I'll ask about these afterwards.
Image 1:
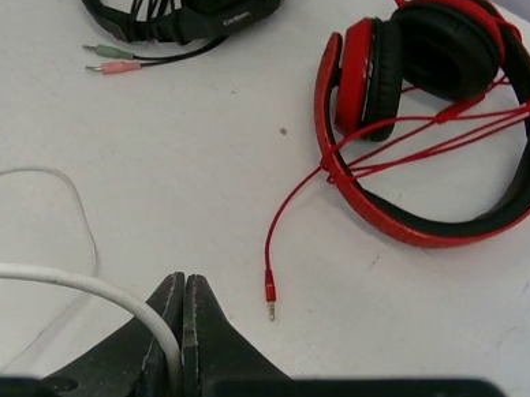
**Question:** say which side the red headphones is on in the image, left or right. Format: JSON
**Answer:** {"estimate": "right"}

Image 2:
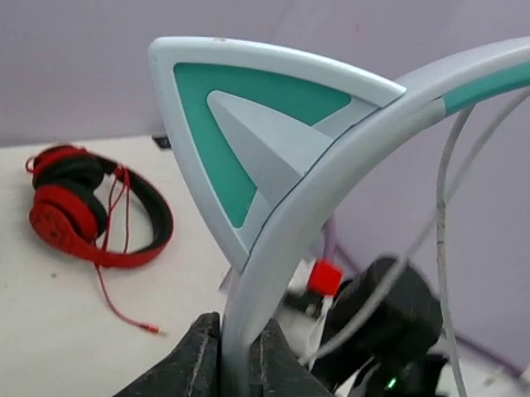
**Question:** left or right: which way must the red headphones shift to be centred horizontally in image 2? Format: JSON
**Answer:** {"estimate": "right"}

